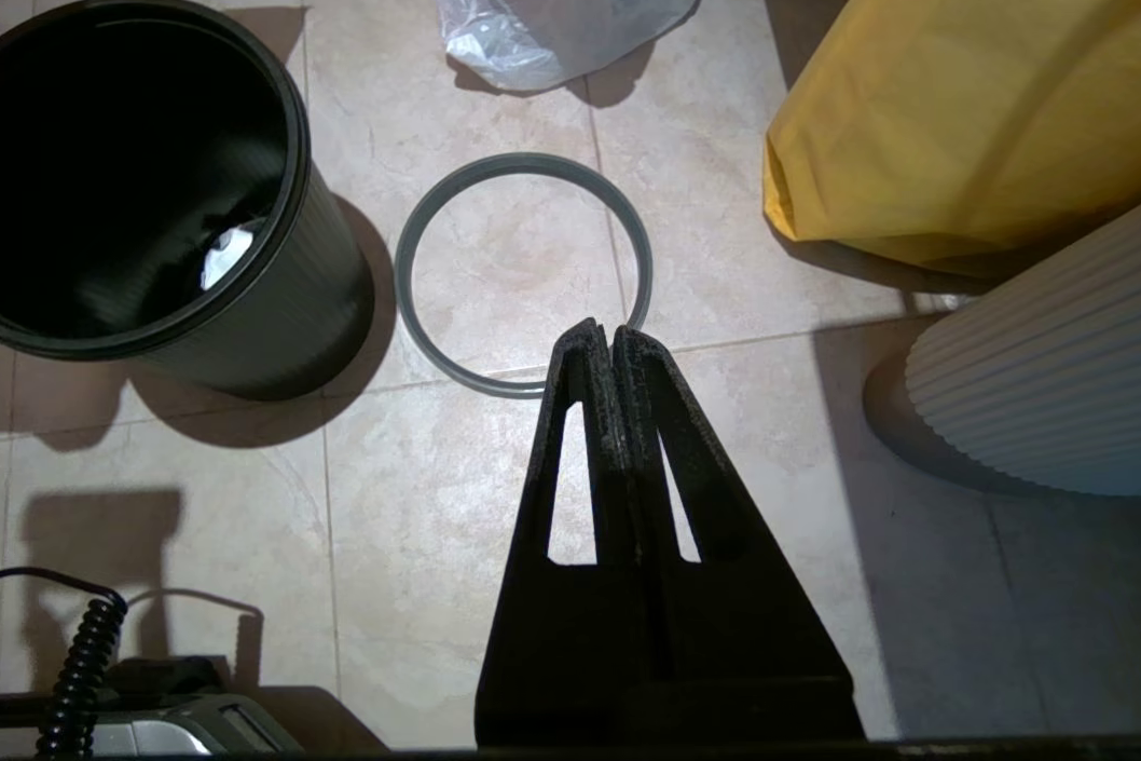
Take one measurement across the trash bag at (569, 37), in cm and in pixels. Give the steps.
True size: about 22.6 cm
Edges: (442, 37), (655, 37)
Size in pixels = 655 - 442 = 213 px
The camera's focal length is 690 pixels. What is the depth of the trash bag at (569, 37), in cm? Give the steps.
Depth = focal length * true size / size in pixels = 690 * 22.6 / 213 = 73.2 cm
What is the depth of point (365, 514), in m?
0.644
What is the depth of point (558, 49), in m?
0.711
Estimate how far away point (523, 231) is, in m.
0.706
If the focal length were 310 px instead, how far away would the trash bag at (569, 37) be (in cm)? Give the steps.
Depth = focal length * true size / size in pixels = 310 * 22.6 / 213 = 32.9 cm
